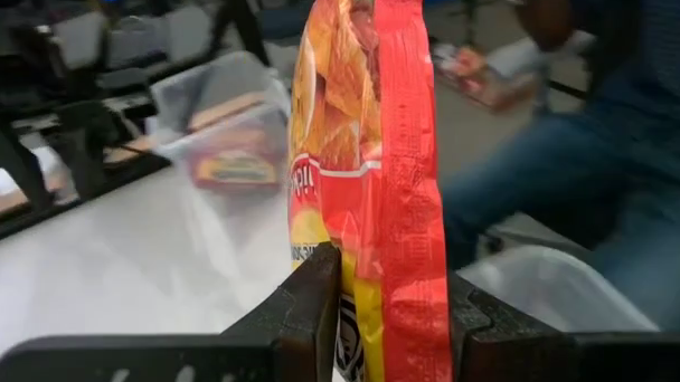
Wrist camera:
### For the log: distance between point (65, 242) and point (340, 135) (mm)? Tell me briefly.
approx 697mm

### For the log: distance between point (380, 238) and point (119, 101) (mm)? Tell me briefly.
approx 339mm

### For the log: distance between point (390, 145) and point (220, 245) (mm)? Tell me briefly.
approx 502mm

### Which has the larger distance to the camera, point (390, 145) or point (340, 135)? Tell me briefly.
I'd go with point (340, 135).

